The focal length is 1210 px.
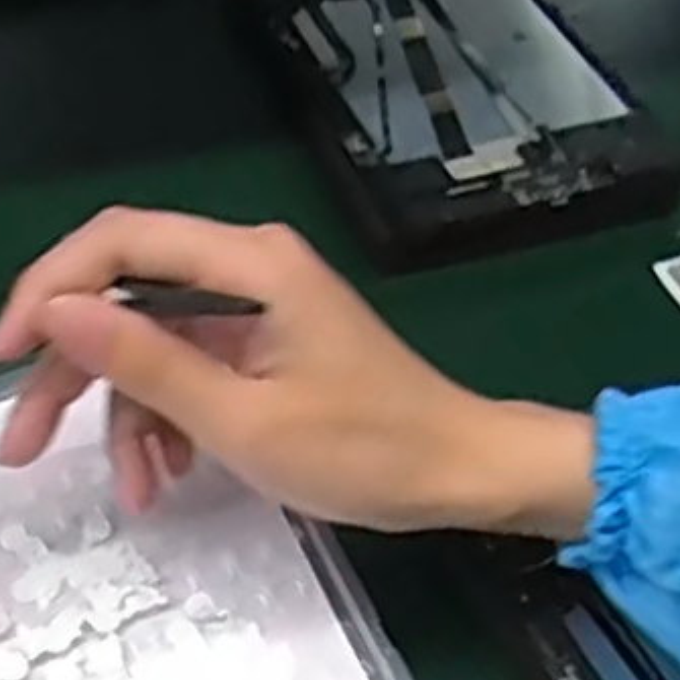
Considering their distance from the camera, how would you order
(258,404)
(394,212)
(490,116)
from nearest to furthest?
(258,404) < (394,212) < (490,116)

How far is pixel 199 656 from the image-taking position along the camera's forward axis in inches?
13.71

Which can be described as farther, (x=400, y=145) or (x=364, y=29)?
(x=364, y=29)

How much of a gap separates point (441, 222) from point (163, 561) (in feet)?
0.702

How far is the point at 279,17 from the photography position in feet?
2.038

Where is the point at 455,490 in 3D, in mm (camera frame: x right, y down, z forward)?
(31, 41, 325)

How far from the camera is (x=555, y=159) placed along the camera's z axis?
0.550 m

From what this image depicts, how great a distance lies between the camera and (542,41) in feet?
2.028

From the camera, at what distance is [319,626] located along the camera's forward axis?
1.179 ft

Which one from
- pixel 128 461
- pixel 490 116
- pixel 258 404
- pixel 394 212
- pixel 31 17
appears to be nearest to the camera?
pixel 258 404

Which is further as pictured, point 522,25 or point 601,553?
point 522,25

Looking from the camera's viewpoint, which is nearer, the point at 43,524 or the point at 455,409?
the point at 455,409

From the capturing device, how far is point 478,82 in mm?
599

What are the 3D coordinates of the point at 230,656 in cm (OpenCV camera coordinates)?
(-3.2, 9.3, 34.9)

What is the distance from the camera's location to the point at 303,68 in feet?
1.971

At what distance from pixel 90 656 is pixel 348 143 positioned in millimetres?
284

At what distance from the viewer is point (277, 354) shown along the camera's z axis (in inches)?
12.42

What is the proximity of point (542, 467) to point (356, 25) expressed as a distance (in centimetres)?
35.8

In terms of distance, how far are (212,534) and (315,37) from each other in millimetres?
316

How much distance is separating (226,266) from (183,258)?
0.011m

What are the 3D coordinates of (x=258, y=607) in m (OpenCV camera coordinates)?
(-0.025, 0.082, 0.364)

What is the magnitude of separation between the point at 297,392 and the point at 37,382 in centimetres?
7.2

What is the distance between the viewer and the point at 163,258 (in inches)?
12.38
